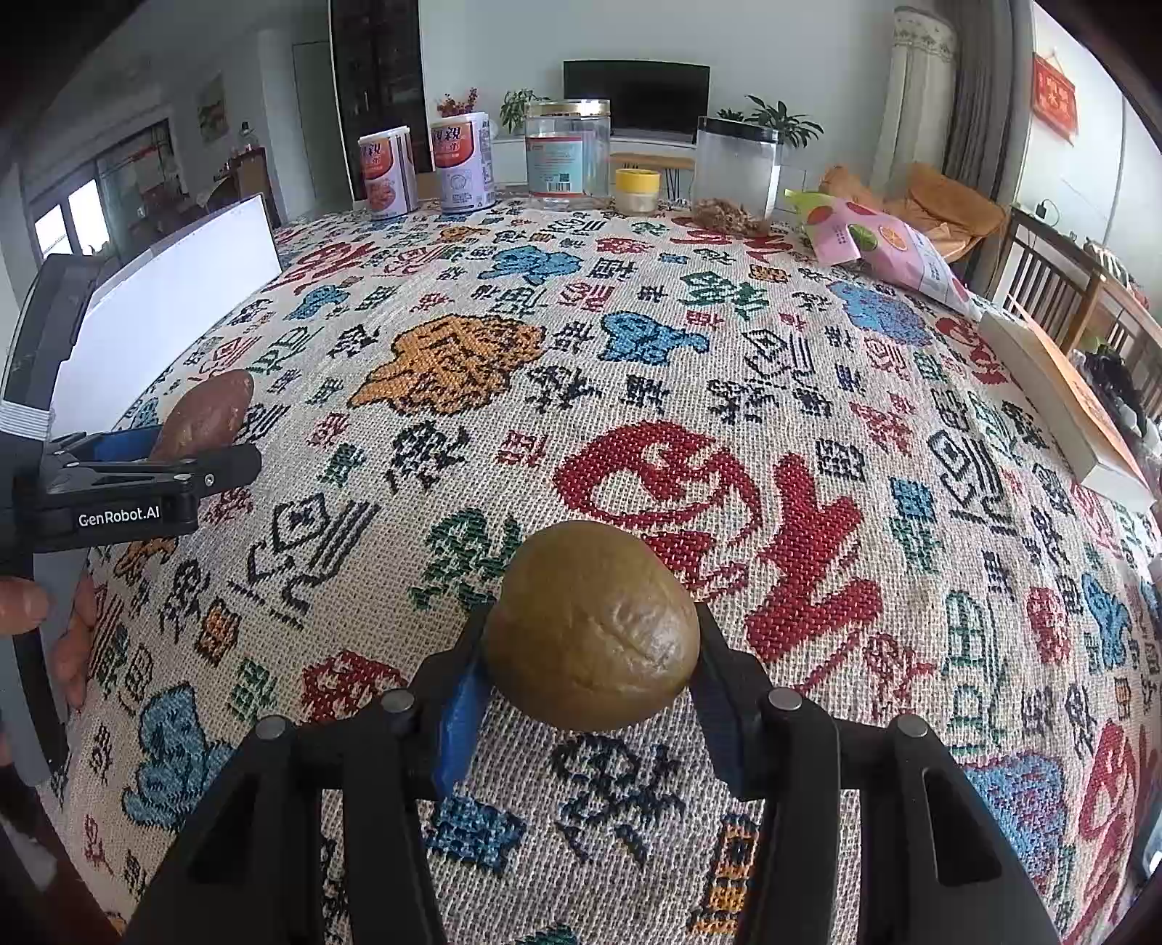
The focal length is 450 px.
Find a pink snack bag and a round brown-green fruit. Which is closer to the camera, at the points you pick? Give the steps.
Pink snack bag: pixel (844, 231), depth ≈ 28.5 cm
Round brown-green fruit: pixel (590, 634), depth ≈ 8.5 cm
Compare the depths: 8.5 < 28.5
Answer: round brown-green fruit
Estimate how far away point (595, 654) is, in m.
0.083
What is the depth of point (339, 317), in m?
0.259
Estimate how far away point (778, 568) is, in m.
0.136
